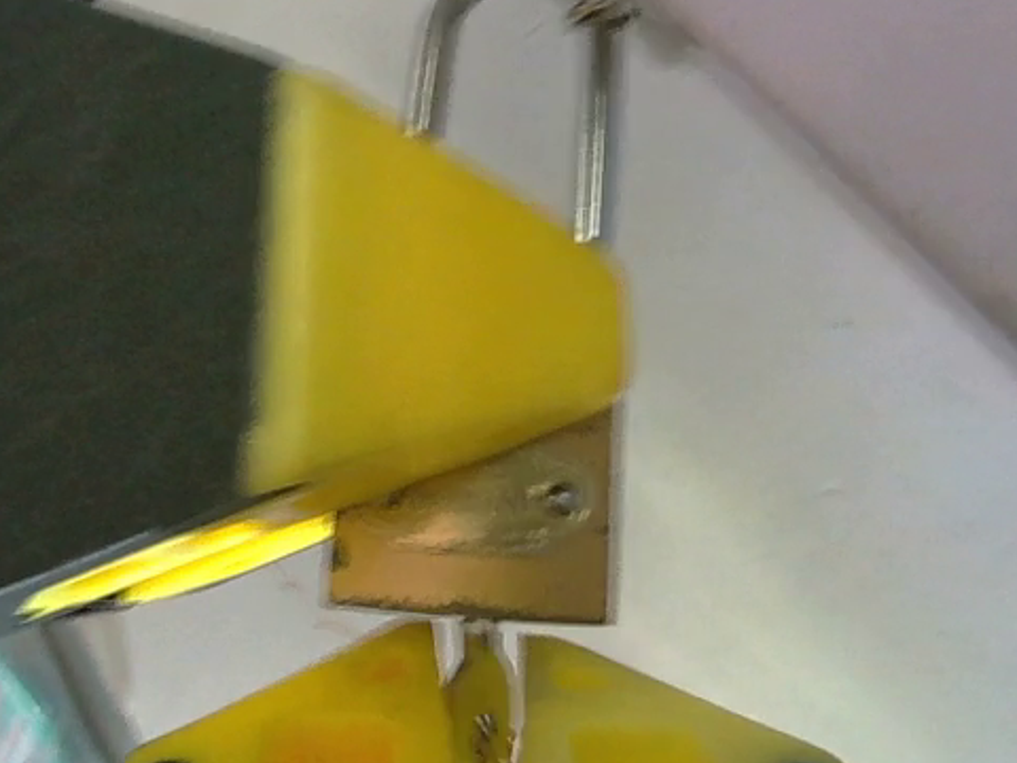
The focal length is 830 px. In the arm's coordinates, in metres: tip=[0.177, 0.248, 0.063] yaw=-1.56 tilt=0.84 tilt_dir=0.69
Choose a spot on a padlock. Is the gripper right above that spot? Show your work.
Padlock: pixel (503, 541)
Where the gripper would land: (668, 621)
Error right in the picture ≈ 0.009 m (as if seen from straight overhead; perspective puts the point's pixel left of the landing spot)
Error up in the picture ≈ 0.015 m
Picture right, in the arm's axes = (cos(yaw), sin(yaw)) = (cos(-1.56), sin(-1.56)) = (0.011, -1.000)
Picture up, in the arm's axes = (-sin(yaw), cos(yaw)) = (1.000, 0.011)
Move = error right · picture right + error up · picture up = 0.009 · (0.011, -1.000) + 0.015 · (1.000, 0.011) = (0.015, -0.009) m
New position = tip + move = (0.177, 0.248) + (0.015, -0.009) = (0.192, 0.239) m
Distance to move = √(0.015² + (-0.009)²) = 0.017 m
Lined up (within 0.02 m)? 0.017 < 0.02, so yes
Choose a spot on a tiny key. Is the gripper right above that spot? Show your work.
Tiny key: pixel (484, 711)
Where the gripper would land: (668, 621)
Error right in the picture ≈ 0.008 m (as if seen from straight overhead; perspective puts the point's pixel left of the landing spot)
Error up in the picture ≈ -0.001 m
Picture right, in the arm's axes = (cos(yaw), sin(yaw)) = (cos(-1.56), sin(-1.56)) = (0.011, -1.000)
Picture up, in the arm's axes = (-sin(yaw), cos(yaw)) = (1.000, 0.011)
Move = error right · picture right + error up · picture up = 0.008 · (0.011, -1.000) + (-0.001) · (1.000, 0.011) = (-0.001, -0.008) m
New position = tip + move = (0.177, 0.248) + (-0.001, -0.008) = (0.176, 0.240) m
Distance to move = √((-0.001)² + (-0.008)²) = 0.008 m
Lined up (within 0.02 m)? 0.008 < 0.02, so yes
